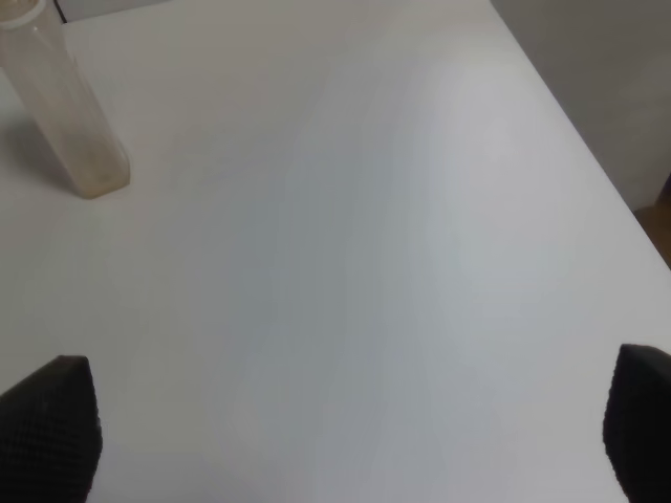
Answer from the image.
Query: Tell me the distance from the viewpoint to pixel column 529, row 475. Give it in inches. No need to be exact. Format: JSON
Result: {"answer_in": 13}
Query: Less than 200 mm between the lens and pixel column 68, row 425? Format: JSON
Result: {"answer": true}
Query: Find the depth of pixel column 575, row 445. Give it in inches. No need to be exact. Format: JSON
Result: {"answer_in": 13}
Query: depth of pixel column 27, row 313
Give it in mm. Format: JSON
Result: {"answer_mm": 419}
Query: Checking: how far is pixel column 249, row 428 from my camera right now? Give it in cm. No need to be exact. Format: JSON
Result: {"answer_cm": 36}
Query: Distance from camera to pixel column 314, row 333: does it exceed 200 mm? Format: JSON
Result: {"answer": true}
